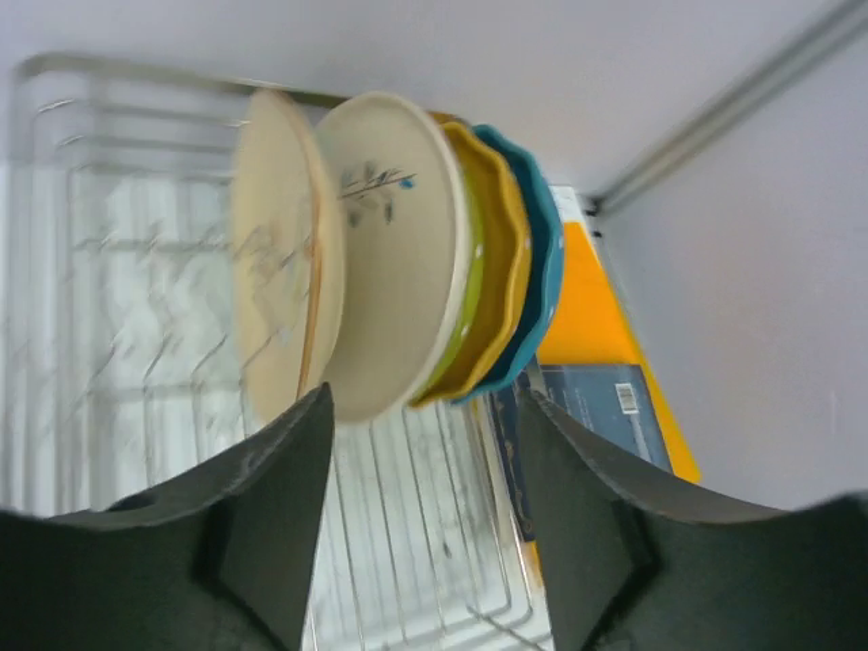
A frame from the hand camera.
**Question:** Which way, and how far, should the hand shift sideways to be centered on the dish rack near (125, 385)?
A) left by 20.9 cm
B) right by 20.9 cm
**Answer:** A

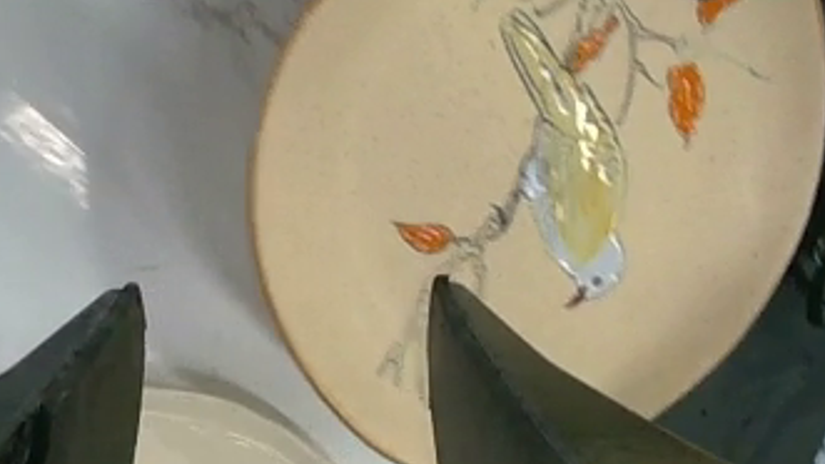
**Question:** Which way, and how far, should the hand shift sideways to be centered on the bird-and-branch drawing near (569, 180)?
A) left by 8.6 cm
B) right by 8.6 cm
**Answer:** B

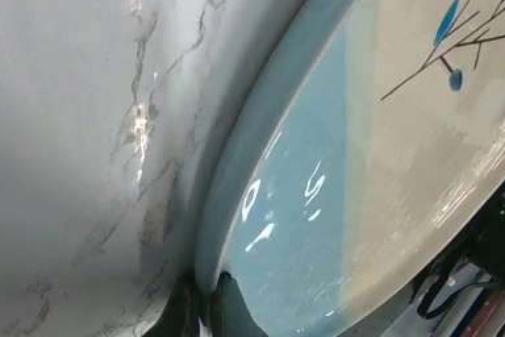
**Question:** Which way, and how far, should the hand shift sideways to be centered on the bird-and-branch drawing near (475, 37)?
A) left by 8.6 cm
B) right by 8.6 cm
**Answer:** B

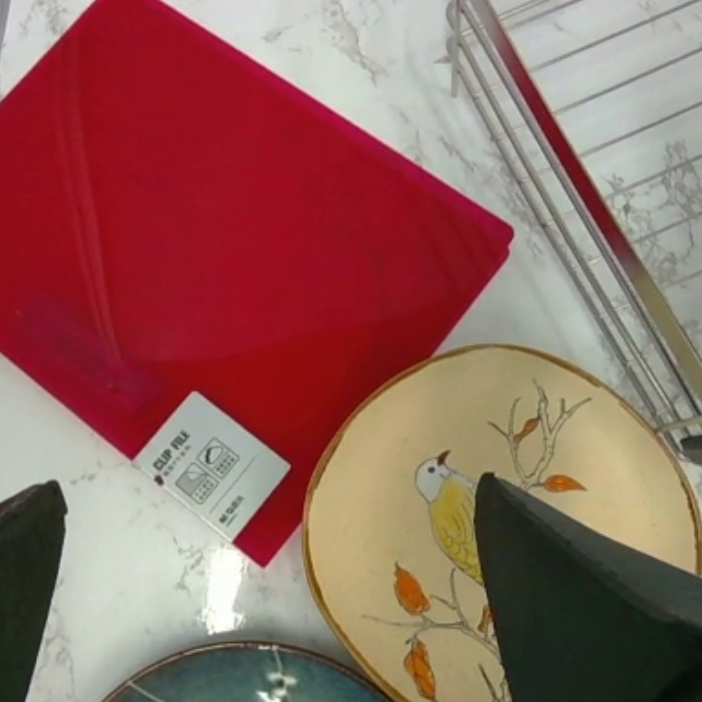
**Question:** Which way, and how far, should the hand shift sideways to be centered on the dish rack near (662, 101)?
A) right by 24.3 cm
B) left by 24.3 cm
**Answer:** A

